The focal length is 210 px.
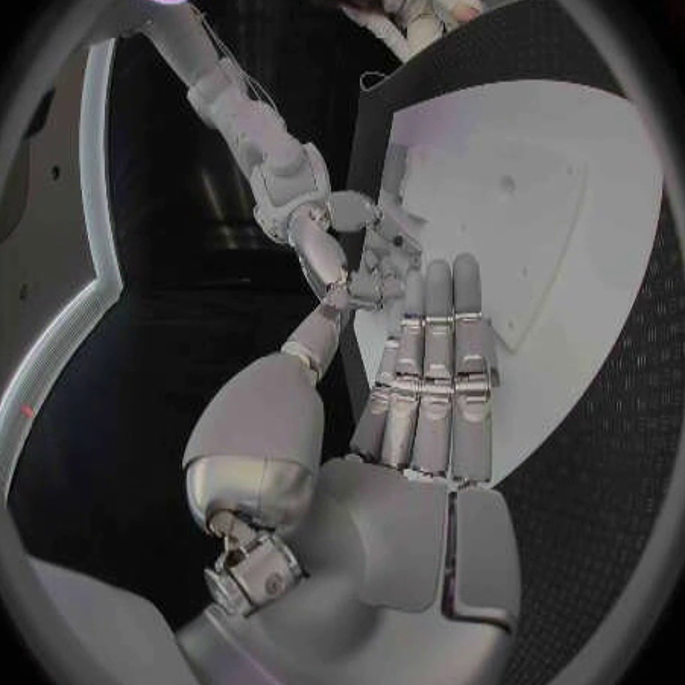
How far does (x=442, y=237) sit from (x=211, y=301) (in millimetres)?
811

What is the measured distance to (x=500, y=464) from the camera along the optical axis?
0.385 feet

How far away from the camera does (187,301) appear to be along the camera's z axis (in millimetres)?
702

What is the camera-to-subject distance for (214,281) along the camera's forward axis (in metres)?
0.717

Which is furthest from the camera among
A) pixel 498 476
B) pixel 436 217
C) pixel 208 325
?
pixel 208 325

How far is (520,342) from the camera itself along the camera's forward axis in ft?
0.361

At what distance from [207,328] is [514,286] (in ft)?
2.606

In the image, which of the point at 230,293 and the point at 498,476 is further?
the point at 230,293

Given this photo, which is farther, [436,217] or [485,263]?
[436,217]

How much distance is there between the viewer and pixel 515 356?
0.115 m

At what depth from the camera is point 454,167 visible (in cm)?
16.4

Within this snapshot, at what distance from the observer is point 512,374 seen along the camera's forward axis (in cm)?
11.7

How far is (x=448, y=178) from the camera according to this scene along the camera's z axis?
6.86 inches

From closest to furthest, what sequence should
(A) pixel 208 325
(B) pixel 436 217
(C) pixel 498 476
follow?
1. (C) pixel 498 476
2. (B) pixel 436 217
3. (A) pixel 208 325

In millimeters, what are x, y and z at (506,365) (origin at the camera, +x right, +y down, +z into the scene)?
(119, 13, 123)

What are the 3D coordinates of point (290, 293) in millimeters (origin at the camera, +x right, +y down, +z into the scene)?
(-199, -152, 784)

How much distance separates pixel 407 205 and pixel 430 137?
81 mm

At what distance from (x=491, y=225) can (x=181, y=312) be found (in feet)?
3.028

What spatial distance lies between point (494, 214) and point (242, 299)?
79.0 centimetres

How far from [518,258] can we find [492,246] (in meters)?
0.026

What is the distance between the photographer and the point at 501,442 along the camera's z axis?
120 mm

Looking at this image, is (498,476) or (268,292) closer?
(498,476)

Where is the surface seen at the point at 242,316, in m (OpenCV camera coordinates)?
(-0.355, -0.075, 0.686)
